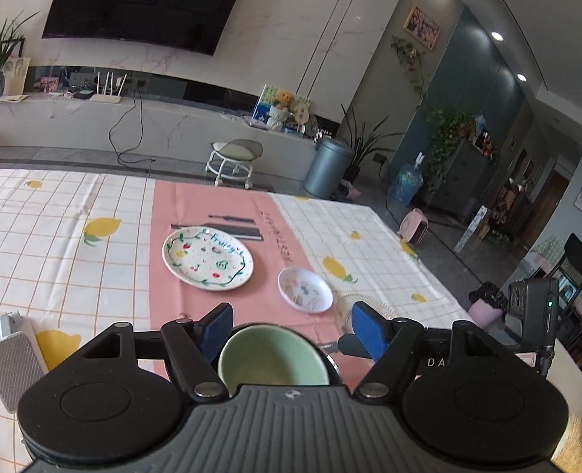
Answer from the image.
Q1. Need depth of the point at (515, 131) from the camera. Report lengths in m. Leave out the unit.
A1. 3.09

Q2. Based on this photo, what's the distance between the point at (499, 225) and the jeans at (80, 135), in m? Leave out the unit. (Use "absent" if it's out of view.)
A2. absent

Q3. Can the camera see the green bowl right now? Return a boolean.
A3. True

